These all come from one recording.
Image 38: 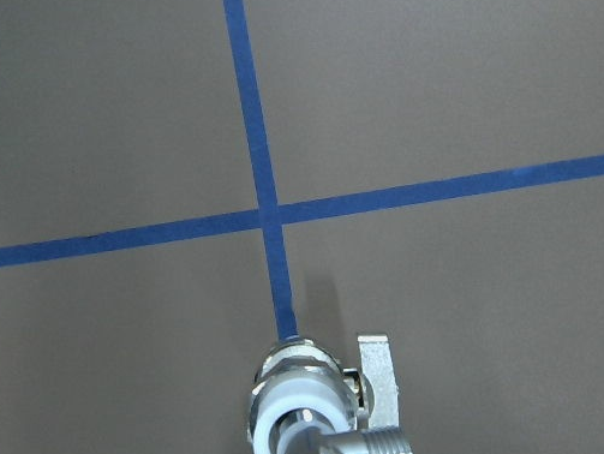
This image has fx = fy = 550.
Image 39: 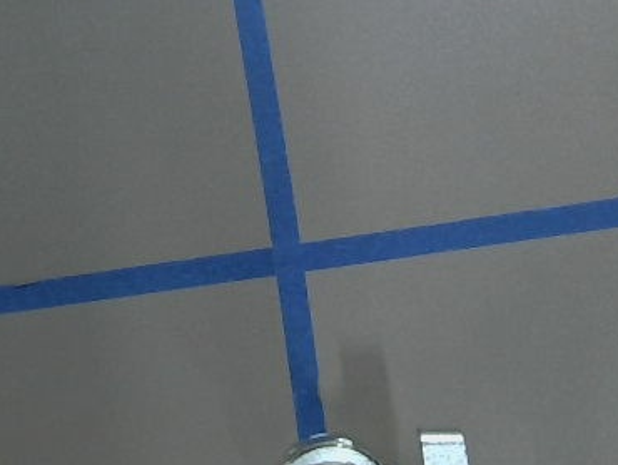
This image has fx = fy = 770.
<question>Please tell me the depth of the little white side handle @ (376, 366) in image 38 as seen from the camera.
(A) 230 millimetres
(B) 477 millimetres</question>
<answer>(A) 230 millimetres</answer>
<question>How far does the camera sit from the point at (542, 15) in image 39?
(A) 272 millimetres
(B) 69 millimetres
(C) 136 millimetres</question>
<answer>(A) 272 millimetres</answer>
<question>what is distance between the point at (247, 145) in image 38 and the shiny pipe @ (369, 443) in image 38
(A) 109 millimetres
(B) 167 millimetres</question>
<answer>(B) 167 millimetres</answer>
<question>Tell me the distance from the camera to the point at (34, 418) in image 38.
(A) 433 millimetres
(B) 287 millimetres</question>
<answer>(B) 287 millimetres</answer>
